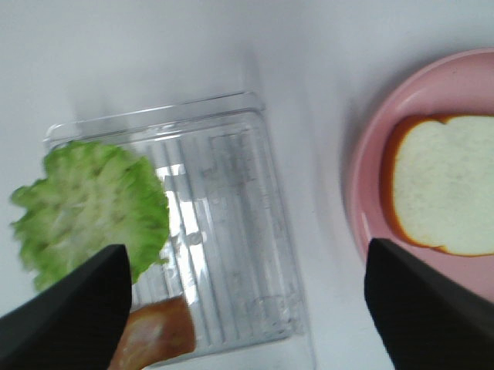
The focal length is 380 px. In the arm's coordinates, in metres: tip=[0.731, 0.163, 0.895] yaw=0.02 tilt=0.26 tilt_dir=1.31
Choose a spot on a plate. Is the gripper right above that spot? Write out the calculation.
Plate: at (455, 84)
Spot straight below the gripper: (224, 185)
Error right in the picture ≈ 0.166 m
Error up in the picture ≈ 0.078 m
Picture right, in the arm's axes = (cos(yaw), sin(yaw)) = (cos(0.02), sin(0.02)) = (1.000, 0.020)
Picture up, in the arm's axes = (-sin(yaw), cos(yaw)) = (-0.020, 1.000)
Move = error right * picture right + error up * picture up = 0.166 * (1.000, 0.020) + 0.078 * (-0.020, 1.000) = (0.164, 0.081) m
New position = tip + move = (0.731, 0.163) + (0.164, 0.081) = (0.895, 0.244) m
Distance to move = sqrt(0.164^2 + 0.081^2) = 0.183 m
Lined up (within 0.02 m)? 0.183 >= 0.02, so no
